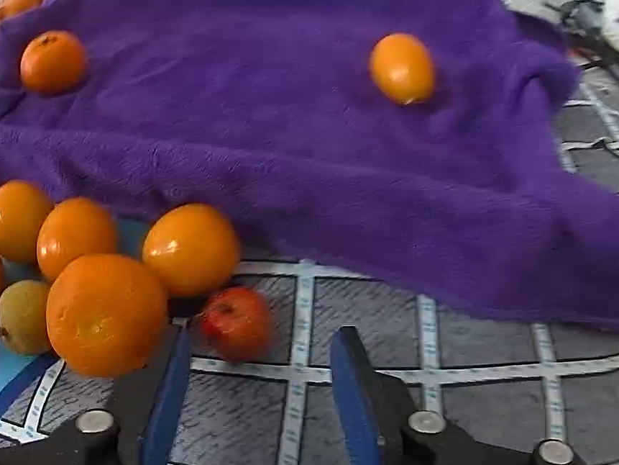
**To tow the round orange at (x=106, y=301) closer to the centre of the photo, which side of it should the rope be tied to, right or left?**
right

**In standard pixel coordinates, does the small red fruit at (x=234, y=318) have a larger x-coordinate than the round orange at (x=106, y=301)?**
yes

